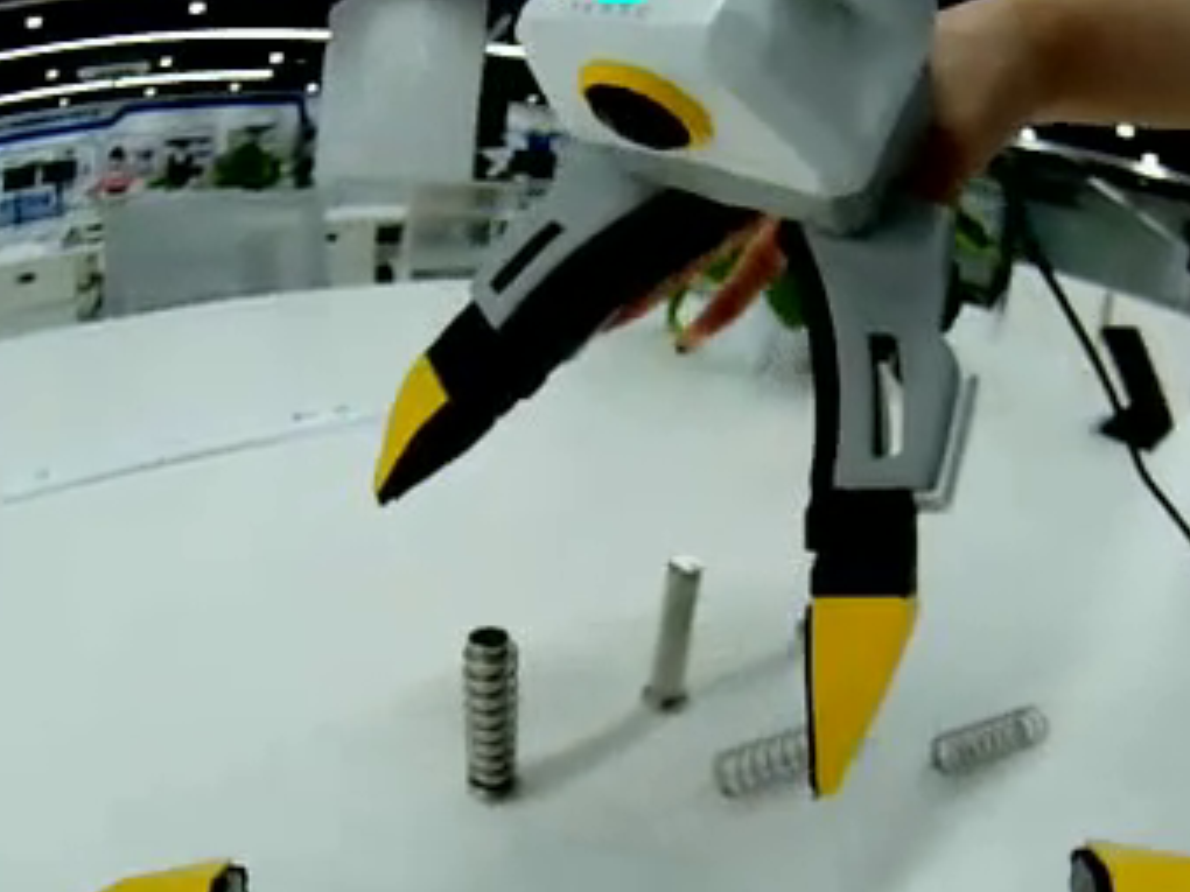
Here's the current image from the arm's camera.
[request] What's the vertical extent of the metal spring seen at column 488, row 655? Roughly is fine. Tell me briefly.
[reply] I'd say 6cm.
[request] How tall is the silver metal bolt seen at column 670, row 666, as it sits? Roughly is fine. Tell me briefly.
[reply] It's 6cm tall.
